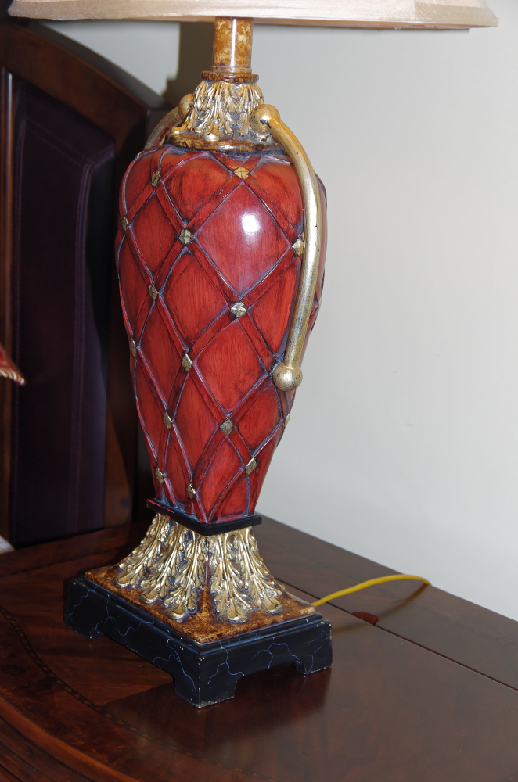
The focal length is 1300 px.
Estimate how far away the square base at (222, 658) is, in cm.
114.6
